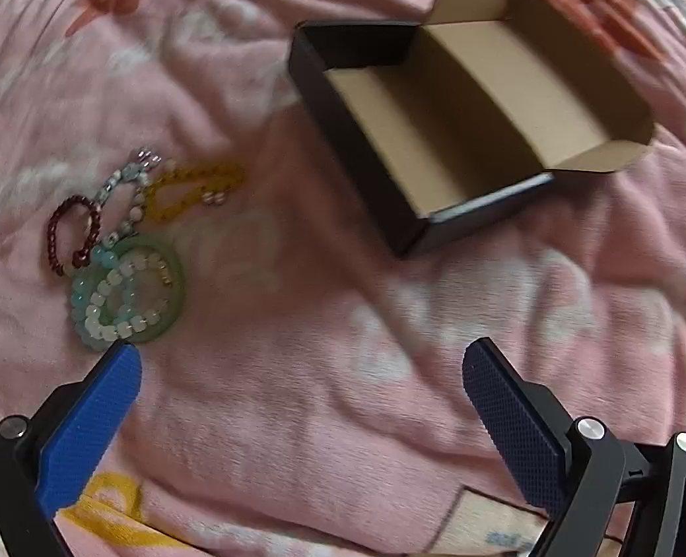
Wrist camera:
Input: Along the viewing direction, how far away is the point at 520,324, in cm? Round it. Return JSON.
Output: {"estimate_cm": 22}
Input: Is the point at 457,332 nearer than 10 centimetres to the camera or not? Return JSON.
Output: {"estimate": false}
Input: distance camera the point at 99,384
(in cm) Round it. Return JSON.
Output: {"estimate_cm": 8}
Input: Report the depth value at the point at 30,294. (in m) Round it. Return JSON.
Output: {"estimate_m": 0.25}
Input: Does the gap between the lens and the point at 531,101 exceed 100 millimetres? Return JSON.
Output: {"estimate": true}
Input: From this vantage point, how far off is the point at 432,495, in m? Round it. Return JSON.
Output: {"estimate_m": 0.20}
